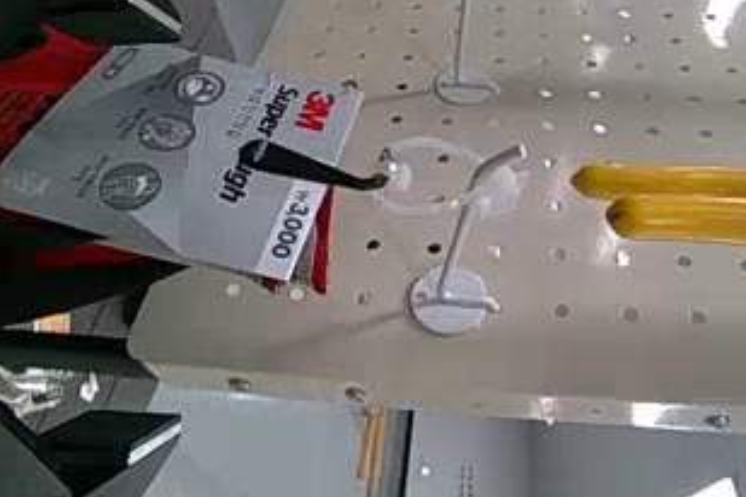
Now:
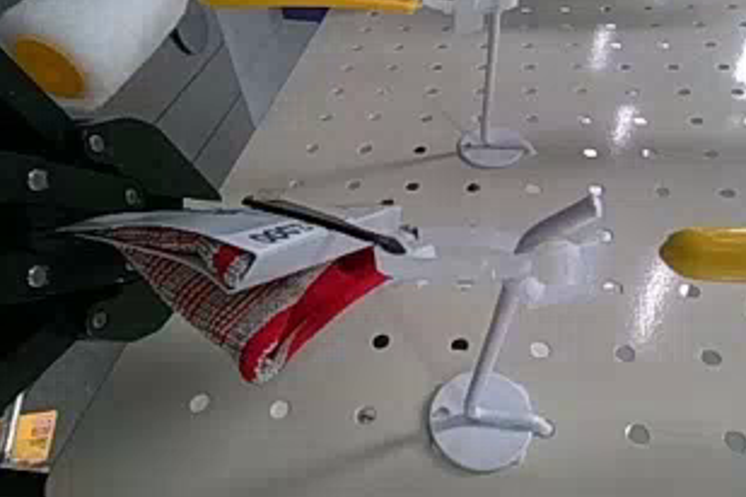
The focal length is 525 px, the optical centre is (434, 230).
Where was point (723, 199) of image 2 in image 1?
[647, 136]
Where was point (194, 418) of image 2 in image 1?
[231, 300]
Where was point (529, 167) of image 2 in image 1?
[495, 105]
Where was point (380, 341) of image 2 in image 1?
[372, 244]
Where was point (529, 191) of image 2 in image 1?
[493, 126]
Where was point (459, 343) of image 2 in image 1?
[434, 247]
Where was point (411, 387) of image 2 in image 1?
[397, 278]
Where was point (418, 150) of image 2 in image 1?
[400, 87]
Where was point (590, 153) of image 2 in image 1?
[546, 93]
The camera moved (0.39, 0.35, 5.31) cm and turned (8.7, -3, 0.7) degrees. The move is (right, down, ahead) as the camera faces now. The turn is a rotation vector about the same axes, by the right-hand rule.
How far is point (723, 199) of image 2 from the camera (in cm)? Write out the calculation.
Same point in image 1: (647, 136)
Lens distortion: small
Without the rotation = (647, 136) rotated by (-8.7, 3, -0.7) degrees = (675, 213)
Disparity in x = 675 - 723 = -48 px
Pixels from centre = 675 - 434 = 241 px
Depth = (focal length · move right - pixels from centre · move ahead) / disparity = (525 · 0.39 - 241 · 5.31) / (-48) = (204.75 - 1279.71) / (-48) = -1074.96 / (-48) = 22.4 cm
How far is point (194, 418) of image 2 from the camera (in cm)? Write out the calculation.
Same point in image 1: (231, 300)
Lens distortion: small
Without the rotation = (231, 300) rotated by (-8.7, 3, -0.7) degrees = (257, 384)
Disparity in x = 257 - 194 = 63 px
Pixels from centre = 257 - 434 = -177 px
Depth = (focal length · move right - pixels from centre · move ahead) / disparity = (525 · 0.39 - (-177) · 5.31) / 63 = (204.75 - (-939.87)) / 63 = 1144.62 / 63 = 18.2 cm
